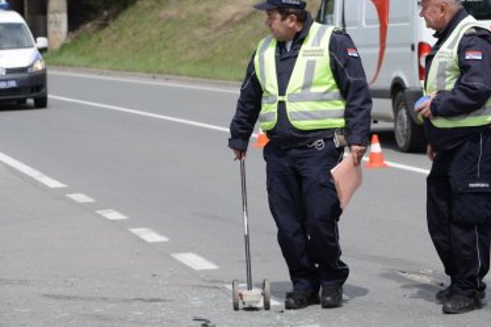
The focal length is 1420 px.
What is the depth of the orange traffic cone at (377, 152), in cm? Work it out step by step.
Endpoints: (372, 134), (382, 167)
Physical span ≈ 36.1 cm
Apparent span = √((382 − 372)² + (167 − 134)²) = 34 px
Distance from the camera = focal length × physical span / apparent span = 1420 × 36.1 / 34 = 1507.7 cm
